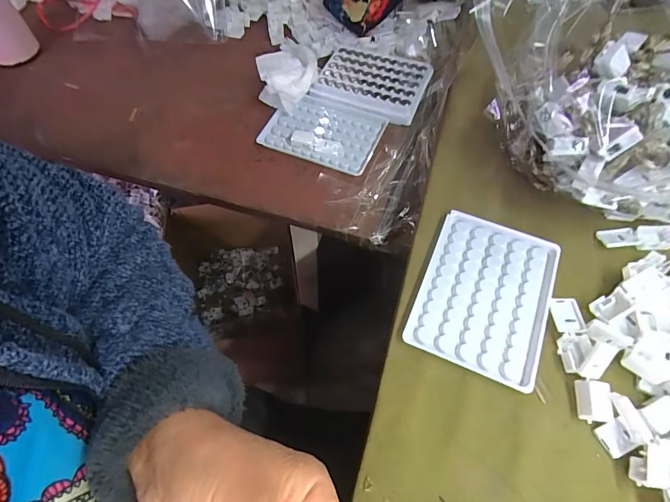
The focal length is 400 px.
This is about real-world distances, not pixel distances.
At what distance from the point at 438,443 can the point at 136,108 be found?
486 millimetres

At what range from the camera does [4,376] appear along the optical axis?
0.172 m

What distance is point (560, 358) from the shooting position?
297 mm

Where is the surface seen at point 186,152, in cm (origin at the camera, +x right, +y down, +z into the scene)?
(-17.5, -11.5, 45.9)

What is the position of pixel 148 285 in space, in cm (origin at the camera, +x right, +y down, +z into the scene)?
(-13.7, 2.5, 28.6)

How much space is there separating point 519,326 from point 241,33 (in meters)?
0.509

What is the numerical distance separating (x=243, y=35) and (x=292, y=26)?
0.233ft

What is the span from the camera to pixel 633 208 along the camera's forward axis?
0.317 metres

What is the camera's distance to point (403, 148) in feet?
1.464

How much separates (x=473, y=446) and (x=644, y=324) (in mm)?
156

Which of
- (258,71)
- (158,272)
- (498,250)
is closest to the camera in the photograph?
(158,272)

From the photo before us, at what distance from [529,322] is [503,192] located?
13.3 centimetres

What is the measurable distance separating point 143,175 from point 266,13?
29.3 cm

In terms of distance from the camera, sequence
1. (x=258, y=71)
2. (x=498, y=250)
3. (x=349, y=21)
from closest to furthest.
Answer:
(x=498, y=250) → (x=258, y=71) → (x=349, y=21)

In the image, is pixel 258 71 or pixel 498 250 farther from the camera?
pixel 258 71

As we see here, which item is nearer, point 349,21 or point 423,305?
point 423,305

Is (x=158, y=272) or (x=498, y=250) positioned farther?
(x=498, y=250)

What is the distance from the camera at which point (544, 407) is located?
11.04 inches

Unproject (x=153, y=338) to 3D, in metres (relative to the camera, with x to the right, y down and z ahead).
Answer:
(-0.111, 0.053, 0.238)

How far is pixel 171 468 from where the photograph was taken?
0.613 feet

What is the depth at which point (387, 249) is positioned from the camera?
40.7cm

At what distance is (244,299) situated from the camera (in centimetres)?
102.2

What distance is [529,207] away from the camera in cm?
37.5
